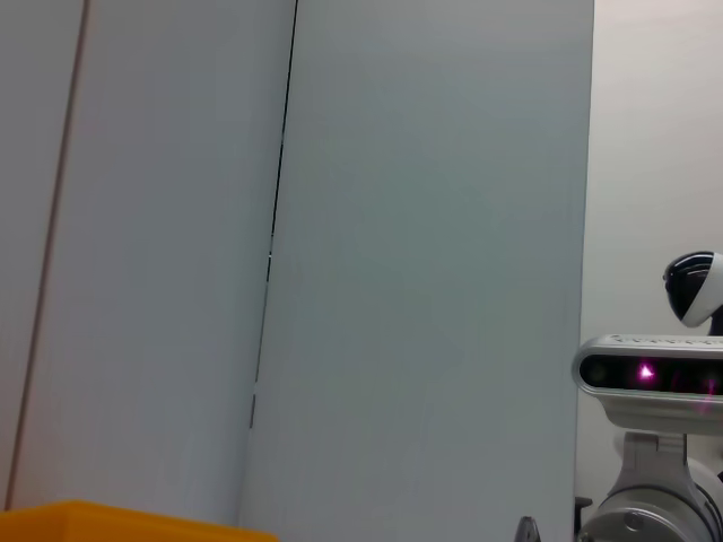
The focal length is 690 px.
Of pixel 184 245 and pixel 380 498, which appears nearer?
pixel 184 245

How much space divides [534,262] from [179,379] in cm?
42.4

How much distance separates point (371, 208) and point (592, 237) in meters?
1.83

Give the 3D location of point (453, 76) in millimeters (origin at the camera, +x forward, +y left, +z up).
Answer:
(874, -126, 250)

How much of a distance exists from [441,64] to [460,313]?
1.050 ft

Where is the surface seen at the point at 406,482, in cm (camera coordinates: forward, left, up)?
(81.3, -6.2, -24.7)

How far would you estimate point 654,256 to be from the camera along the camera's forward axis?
2.44m

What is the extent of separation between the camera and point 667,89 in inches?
97.71

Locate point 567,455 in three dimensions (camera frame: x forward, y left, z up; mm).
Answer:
(767, -236, -202)

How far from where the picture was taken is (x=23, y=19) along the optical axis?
503 millimetres

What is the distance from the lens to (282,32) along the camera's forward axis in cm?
92.1

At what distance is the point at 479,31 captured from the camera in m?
0.87

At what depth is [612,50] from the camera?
2566 mm

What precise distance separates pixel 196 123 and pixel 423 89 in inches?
12.23

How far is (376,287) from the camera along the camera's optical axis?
0.86 m

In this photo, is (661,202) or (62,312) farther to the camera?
(661,202)

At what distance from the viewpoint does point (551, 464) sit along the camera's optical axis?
77.0cm

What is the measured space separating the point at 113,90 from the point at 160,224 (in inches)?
5.25

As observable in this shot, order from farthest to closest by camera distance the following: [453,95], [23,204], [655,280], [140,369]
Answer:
1. [655,280]
2. [453,95]
3. [140,369]
4. [23,204]

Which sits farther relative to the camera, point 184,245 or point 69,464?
point 184,245

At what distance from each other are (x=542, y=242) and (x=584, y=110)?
0.17 meters

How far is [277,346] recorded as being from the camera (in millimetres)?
894

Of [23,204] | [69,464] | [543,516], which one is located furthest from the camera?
[543,516]
